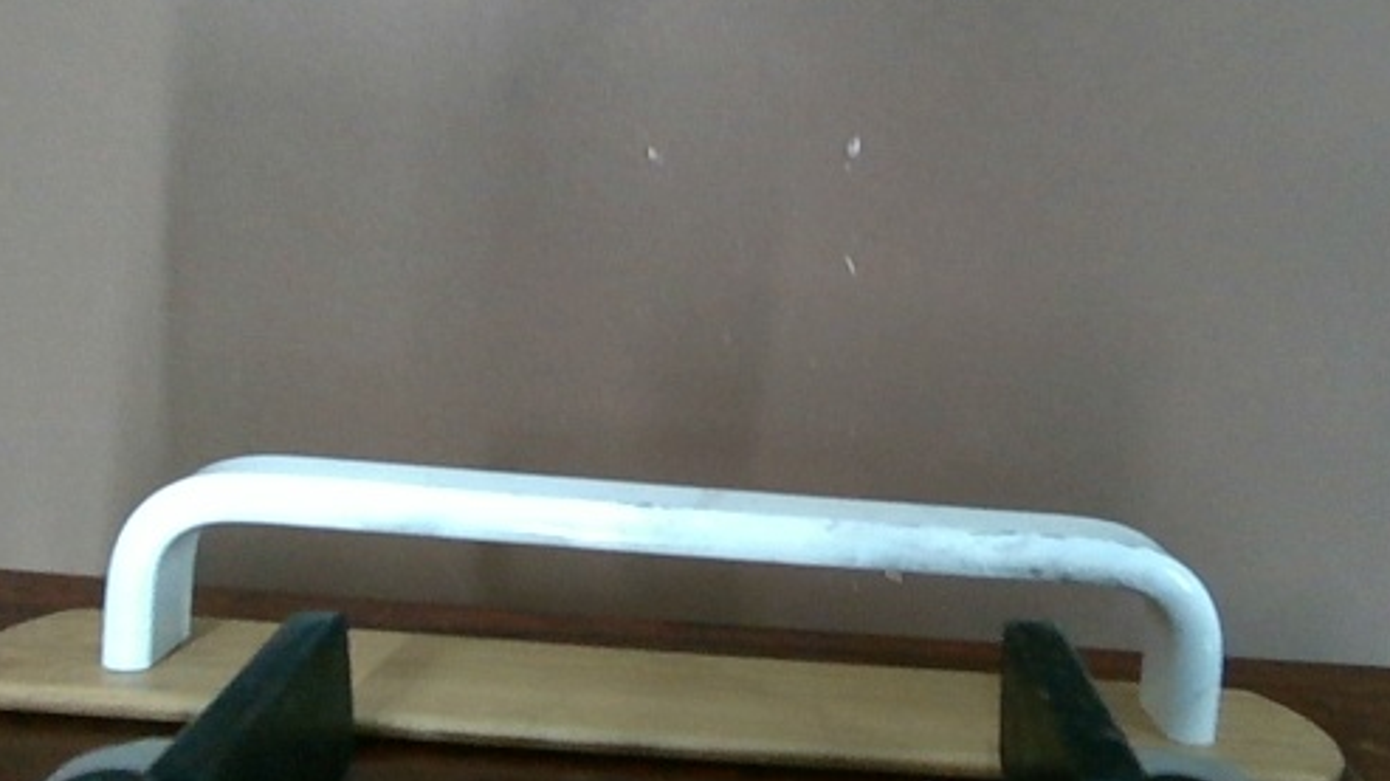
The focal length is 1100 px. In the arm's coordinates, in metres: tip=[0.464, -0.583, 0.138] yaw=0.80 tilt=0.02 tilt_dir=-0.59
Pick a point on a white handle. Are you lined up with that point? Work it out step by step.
White handle: pixel (655, 525)
Going straight down, the gripper lands at: (710, 422)
Gap right in the image: about -0.004 m
Gap up in the image: about 0.018 m (measured in the arm's xy plane; from this camera angle, the point appears below the landing spot)
Image right, in the arm's axes = (cos(yaw), sin(yaw)) = (cos(0.80), sin(0.80)) = (0.697, 0.717)
Image up, in the arm's axes = (-sin(yaw), cos(yaw)) = (-0.717, 0.697)
Move = gap right * image right + gap up * image up = -0.004 * (0.697, 0.717) + 0.018 * (-0.717, 0.697) = (-0.016, 0.010) m
New position = tip + move = (0.464, -0.583) + (-0.016, 0.010) = (0.448, -0.573) m
Length of the move = sqrt((-0.016)^2 + 0.010^2) = 0.019 m
Lined up (within 0.02 m)? 0.019 < 0.02, so yes
